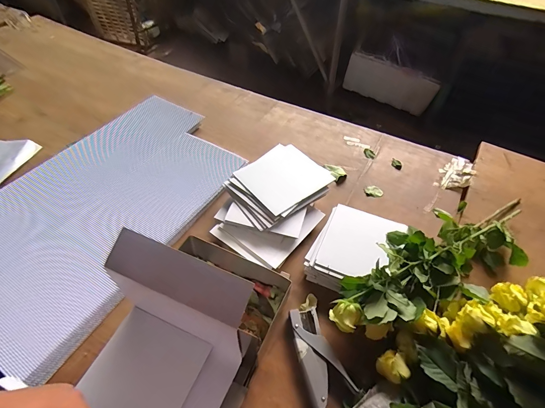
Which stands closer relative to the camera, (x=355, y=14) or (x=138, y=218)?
(x=138, y=218)

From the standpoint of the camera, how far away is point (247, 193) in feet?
2.17

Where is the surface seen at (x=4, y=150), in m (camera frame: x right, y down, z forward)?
(-0.739, -0.148, 0.838)

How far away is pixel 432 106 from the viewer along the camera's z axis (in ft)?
6.24

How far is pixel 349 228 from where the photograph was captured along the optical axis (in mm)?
623

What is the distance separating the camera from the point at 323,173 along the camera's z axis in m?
0.70

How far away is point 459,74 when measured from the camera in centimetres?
173.3

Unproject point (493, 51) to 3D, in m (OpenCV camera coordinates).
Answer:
(1.154, -0.795, 1.585)

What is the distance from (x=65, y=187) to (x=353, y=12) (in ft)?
6.16

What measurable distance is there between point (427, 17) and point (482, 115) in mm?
639

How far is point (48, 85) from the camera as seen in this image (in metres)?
1.01

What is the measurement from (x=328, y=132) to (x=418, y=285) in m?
0.50

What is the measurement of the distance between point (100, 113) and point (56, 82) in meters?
0.16

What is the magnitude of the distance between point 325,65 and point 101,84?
1.42 m

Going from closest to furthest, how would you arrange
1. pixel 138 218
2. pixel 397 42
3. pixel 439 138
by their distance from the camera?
pixel 138 218, pixel 397 42, pixel 439 138

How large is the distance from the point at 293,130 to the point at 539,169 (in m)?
0.64

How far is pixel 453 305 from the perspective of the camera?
50.7 centimetres

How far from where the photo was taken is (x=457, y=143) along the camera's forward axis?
191.4 centimetres

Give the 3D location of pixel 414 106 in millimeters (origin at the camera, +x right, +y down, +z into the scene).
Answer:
(923, -634, 1984)

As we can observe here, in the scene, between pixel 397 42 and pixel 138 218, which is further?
pixel 397 42

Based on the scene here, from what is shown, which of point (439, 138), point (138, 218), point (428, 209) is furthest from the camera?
point (439, 138)

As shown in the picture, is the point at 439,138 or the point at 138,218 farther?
the point at 439,138

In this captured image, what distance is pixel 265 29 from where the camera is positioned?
6.480 feet
